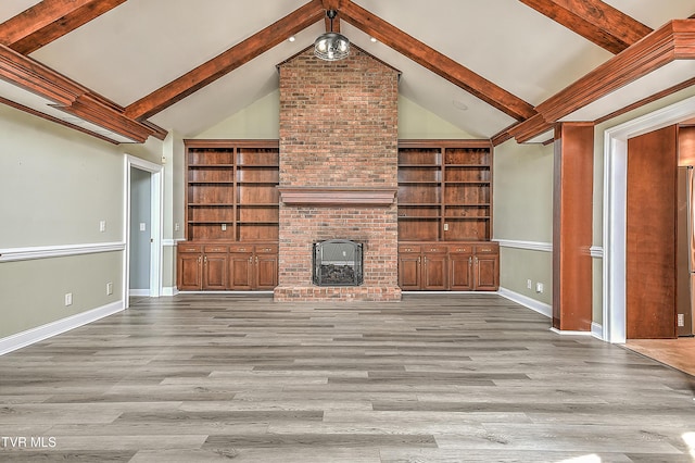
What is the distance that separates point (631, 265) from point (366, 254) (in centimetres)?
349

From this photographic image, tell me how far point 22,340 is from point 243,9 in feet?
13.1

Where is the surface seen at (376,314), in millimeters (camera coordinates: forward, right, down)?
(5402, 365, 1052)

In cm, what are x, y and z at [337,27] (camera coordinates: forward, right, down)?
(610, -15, -291)

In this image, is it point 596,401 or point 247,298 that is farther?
point 247,298

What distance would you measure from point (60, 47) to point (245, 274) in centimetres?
427

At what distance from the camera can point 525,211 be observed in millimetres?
6152

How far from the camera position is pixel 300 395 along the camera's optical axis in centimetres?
276

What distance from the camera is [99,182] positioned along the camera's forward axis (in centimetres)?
512

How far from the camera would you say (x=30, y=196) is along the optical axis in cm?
402

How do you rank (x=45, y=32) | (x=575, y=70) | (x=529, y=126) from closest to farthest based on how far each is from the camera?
(x=45, y=32), (x=575, y=70), (x=529, y=126)

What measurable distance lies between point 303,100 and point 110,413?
5.24 metres

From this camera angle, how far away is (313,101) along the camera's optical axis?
6.65m

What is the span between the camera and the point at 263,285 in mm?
7199

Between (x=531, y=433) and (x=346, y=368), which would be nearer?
(x=531, y=433)

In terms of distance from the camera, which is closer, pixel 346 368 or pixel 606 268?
pixel 346 368

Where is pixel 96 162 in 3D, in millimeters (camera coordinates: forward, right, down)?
(5070, -2989, -820)

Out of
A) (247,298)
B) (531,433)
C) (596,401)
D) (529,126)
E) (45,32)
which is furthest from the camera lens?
(247,298)

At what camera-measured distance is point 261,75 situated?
6.56 m

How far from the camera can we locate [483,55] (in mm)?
4805

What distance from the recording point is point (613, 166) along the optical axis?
4207 millimetres

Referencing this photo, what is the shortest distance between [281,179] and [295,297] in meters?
1.80

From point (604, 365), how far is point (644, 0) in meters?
2.72
